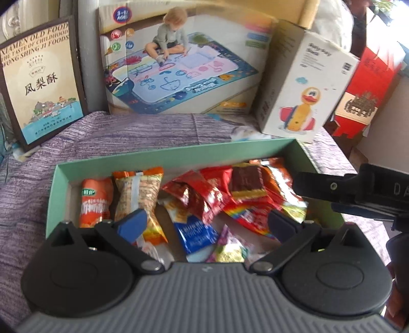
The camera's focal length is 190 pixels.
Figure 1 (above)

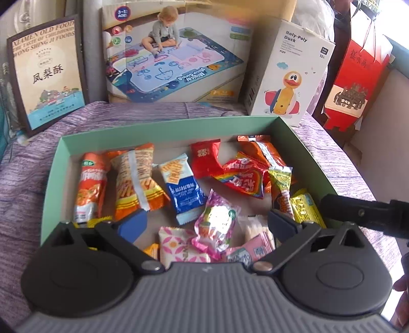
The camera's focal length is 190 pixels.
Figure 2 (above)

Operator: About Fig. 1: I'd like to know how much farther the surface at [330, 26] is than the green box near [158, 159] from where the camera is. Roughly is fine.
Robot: About 9cm
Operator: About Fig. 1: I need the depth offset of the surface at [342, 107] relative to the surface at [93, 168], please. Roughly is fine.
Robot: About 44cm
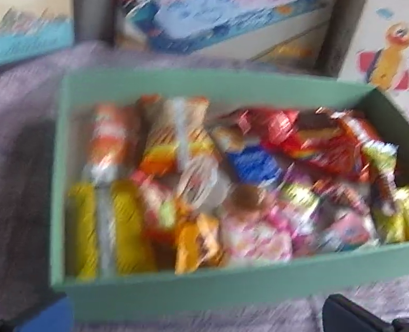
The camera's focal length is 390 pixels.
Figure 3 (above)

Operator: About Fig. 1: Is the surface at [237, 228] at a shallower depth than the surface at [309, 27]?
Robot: Yes
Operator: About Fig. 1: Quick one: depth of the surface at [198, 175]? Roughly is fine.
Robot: About 25cm
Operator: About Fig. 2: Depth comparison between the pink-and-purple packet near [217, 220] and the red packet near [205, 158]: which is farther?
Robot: The red packet
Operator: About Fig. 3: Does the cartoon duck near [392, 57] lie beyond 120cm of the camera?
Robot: No
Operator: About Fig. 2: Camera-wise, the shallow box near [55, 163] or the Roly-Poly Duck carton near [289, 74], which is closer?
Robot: The shallow box
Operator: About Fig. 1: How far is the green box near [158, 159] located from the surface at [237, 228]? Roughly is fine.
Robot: About 14cm
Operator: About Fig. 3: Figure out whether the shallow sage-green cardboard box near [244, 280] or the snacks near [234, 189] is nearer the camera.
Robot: The shallow sage-green cardboard box
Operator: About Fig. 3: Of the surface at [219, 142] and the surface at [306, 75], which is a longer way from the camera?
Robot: The surface at [306, 75]
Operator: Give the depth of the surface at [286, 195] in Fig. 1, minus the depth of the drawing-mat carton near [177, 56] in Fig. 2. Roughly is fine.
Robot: -7cm
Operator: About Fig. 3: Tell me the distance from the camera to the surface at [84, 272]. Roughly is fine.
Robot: About 25cm
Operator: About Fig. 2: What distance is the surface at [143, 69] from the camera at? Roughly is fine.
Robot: About 34cm
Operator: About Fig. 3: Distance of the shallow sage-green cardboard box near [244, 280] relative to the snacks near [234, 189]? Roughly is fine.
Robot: About 11cm
